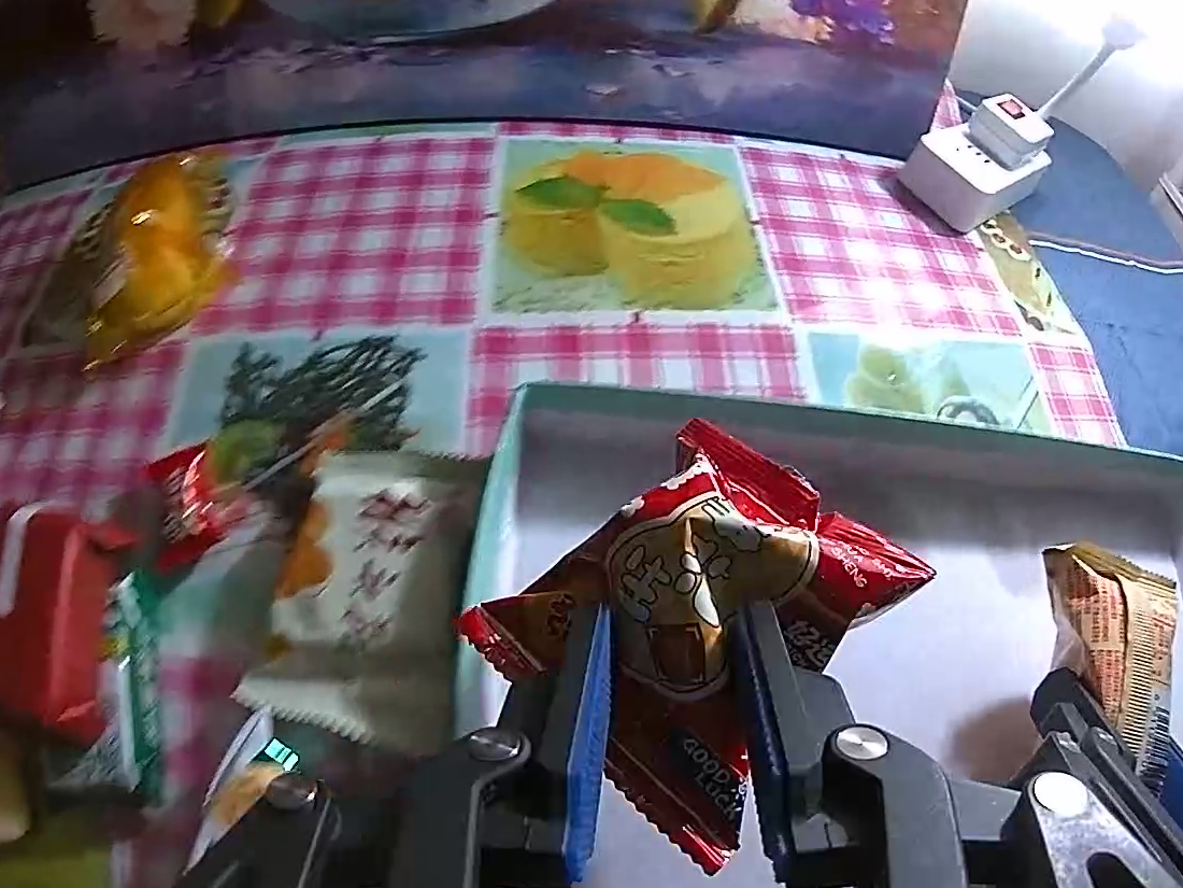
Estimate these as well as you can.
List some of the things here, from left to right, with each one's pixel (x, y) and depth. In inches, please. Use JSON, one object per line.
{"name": "yellow snack packet", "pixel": [159, 259], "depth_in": 7.4}
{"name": "white power adapter", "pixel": [960, 182], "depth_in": 11.6}
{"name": "white power adapter", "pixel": [1011, 132], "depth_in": 11.4}
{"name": "brown snack packet", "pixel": [1115, 618], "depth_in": 6.2}

